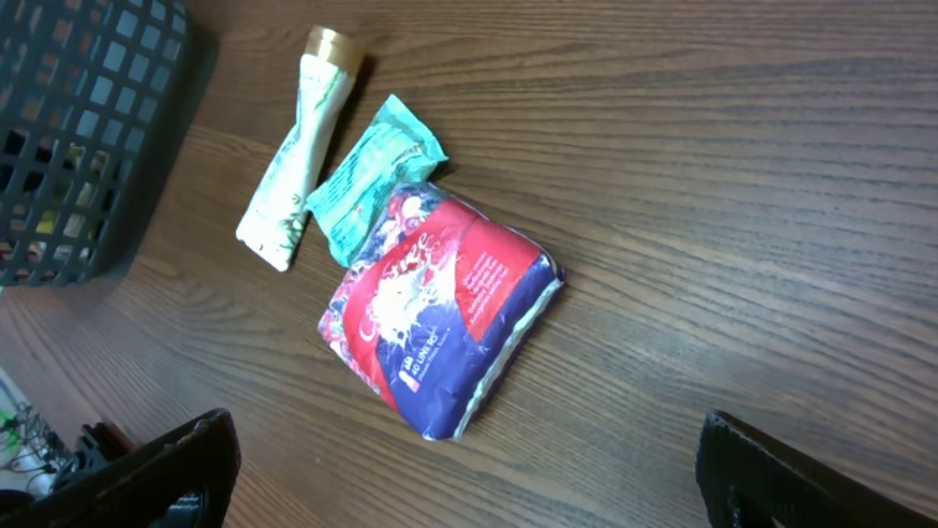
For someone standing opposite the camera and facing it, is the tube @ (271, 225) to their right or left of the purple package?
right
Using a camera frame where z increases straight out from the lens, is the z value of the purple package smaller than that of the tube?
yes
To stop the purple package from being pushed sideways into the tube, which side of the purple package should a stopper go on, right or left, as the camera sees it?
left
